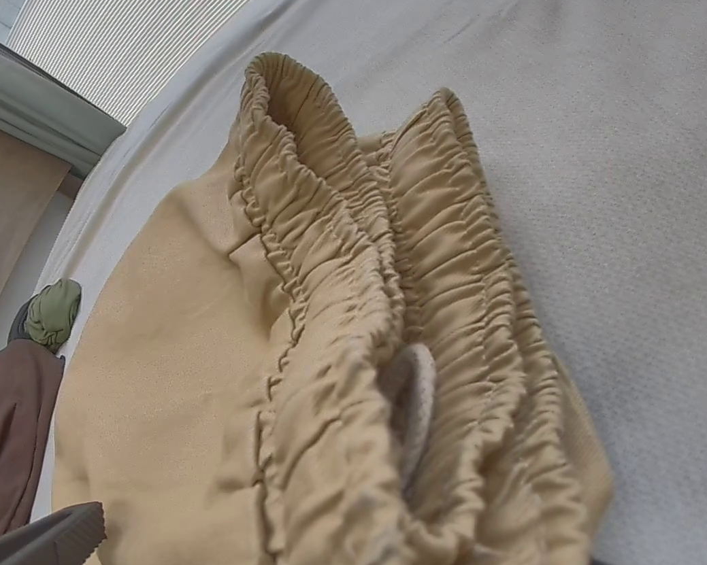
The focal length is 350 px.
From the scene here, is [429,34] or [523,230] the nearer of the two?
[523,230]

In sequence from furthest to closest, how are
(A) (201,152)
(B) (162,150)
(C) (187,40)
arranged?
(C) (187,40) → (B) (162,150) → (A) (201,152)

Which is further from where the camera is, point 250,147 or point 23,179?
point 23,179

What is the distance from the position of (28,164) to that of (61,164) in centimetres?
13.1

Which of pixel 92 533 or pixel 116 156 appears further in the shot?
pixel 116 156

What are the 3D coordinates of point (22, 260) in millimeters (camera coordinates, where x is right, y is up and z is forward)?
(-985, 104, 778)

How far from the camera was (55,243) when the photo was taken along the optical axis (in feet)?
2.746

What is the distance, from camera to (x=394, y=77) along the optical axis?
18.0 cm

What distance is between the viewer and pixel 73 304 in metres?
0.355

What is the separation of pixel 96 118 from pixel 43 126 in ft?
0.654

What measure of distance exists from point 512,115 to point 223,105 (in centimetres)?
31.6

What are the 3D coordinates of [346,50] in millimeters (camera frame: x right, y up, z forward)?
(2, 163, 232)

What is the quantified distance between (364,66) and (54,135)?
1.330 metres

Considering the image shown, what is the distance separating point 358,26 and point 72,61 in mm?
1259

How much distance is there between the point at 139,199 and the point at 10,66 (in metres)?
1.076

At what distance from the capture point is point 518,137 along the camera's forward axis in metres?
0.119

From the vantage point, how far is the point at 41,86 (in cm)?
80.7

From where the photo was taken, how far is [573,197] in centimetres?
9.9

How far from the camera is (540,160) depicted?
0.362 ft

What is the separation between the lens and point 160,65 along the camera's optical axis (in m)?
0.995

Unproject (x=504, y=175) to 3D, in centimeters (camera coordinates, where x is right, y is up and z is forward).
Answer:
(5.0, 3.6, 11.6)

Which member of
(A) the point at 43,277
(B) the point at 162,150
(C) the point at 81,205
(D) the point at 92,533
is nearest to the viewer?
(D) the point at 92,533

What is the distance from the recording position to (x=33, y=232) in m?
0.831
